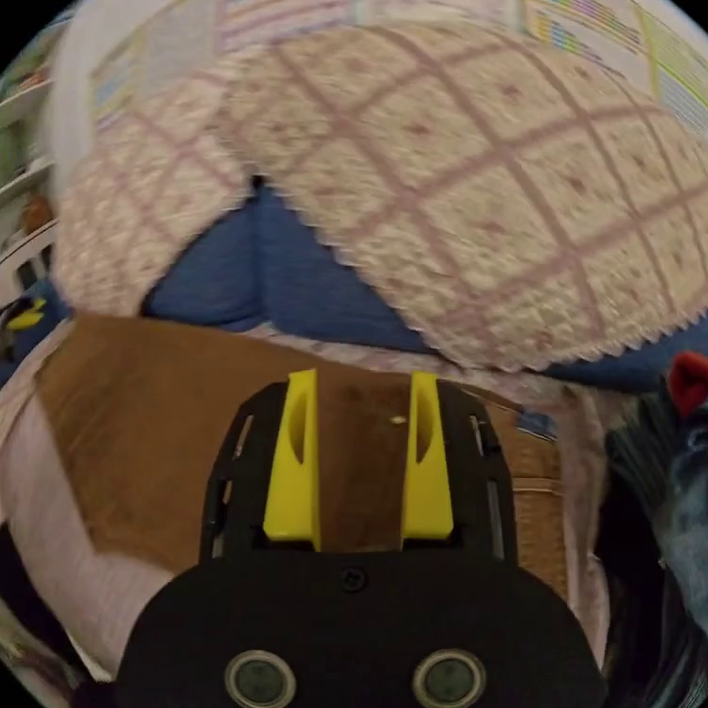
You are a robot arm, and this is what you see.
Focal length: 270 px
Comparing the surface at [587, 230] with the surface at [271, 208], the object at greater depth is the surface at [271, 208].
Comparing the surface at [573, 235] with the surface at [172, 321], the nearer to the camera is the surface at [573, 235].
Comparing the surface at [185, 327] and the surface at [557, 359], the more distant object is the surface at [185, 327].
Measured point to point, the surface at [557, 359] and the surface at [185, 327] are 28.9 inches apart.
